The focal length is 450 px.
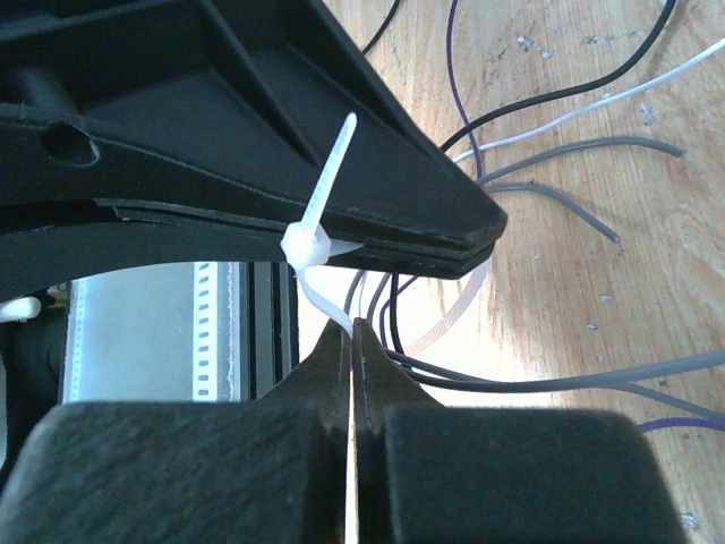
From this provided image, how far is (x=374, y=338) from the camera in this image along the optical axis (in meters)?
0.12

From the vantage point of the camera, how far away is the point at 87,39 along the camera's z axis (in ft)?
0.28

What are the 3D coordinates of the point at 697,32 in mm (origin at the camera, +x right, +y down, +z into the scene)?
(109, -79, 144)

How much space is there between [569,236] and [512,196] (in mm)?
30

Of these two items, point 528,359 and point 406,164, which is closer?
point 406,164

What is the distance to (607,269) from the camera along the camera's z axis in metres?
0.15

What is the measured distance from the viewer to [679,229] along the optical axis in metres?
0.14

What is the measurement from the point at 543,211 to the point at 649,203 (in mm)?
37

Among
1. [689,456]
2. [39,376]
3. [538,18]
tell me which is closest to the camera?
[689,456]

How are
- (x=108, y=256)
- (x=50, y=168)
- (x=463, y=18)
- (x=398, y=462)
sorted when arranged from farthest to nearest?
1. (x=463, y=18)
2. (x=108, y=256)
3. (x=50, y=168)
4. (x=398, y=462)

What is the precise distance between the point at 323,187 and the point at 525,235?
118 mm

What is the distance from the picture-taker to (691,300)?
0.14 meters

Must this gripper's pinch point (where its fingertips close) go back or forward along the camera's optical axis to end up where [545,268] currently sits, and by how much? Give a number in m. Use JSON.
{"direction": "forward", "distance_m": 0.022}

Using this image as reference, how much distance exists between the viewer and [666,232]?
144 mm

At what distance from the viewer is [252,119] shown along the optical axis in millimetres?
96

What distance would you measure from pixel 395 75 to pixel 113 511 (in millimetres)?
246

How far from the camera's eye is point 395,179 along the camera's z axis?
0.09 m

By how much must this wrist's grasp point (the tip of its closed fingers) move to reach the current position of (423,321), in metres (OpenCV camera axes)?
(0.033, 0.004, 0.060)

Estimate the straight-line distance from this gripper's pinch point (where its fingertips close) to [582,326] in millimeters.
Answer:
85

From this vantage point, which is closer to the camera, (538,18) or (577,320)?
(577,320)

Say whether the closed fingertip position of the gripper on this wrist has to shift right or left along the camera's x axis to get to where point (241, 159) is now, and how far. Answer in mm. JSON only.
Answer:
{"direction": "left", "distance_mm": 19}

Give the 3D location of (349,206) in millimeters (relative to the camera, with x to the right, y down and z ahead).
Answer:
(-3, -13, 85)

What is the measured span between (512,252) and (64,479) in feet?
0.57

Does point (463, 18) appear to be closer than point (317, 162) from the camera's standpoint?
No

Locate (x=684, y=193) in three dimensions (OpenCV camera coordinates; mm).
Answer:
(103, -26, 142)

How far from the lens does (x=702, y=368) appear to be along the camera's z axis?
0.13 metres

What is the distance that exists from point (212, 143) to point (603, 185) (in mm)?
136
